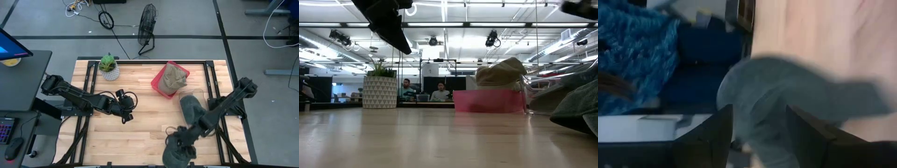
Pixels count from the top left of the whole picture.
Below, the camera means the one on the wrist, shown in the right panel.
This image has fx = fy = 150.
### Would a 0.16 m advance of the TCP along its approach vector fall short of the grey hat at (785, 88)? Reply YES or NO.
NO

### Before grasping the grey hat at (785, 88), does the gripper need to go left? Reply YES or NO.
NO

